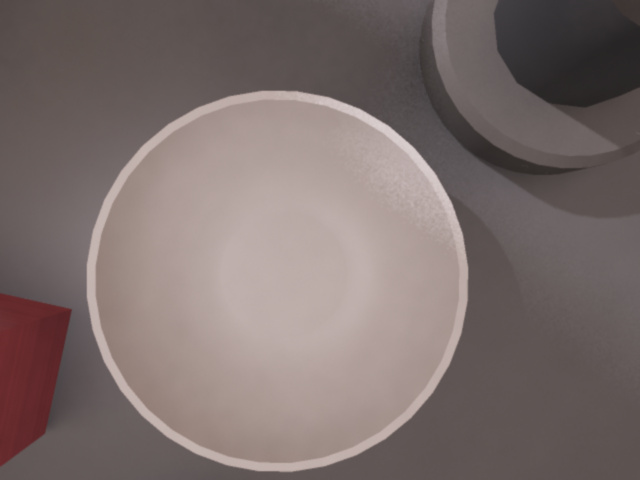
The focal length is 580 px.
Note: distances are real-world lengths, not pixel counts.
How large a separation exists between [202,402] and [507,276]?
13.4cm

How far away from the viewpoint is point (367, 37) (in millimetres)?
243

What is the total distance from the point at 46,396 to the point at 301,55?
0.575 ft

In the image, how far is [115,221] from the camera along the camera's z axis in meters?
0.21

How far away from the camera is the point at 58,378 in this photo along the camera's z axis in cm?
24.6

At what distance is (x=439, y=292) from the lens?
0.22m

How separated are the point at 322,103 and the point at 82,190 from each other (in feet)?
0.37

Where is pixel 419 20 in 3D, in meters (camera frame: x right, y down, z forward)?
(0.042, -0.092, 0.243)

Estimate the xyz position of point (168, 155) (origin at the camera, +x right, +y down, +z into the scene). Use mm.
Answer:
(-55, -31, 213)

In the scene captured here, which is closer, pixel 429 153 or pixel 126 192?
pixel 126 192

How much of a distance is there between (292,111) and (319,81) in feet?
0.13

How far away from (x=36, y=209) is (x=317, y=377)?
0.14 metres

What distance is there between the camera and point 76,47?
243 mm

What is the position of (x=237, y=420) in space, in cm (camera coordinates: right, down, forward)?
(-3.2, 6.9, 22.2)

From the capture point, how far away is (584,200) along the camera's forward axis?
0.24 metres

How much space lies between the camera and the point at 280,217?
24.0 centimetres

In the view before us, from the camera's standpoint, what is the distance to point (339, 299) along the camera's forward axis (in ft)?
0.79

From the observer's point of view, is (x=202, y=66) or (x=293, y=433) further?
(x=202, y=66)

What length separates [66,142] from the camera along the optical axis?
0.24 meters

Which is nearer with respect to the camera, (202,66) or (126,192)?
(126,192)

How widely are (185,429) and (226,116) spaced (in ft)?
0.37
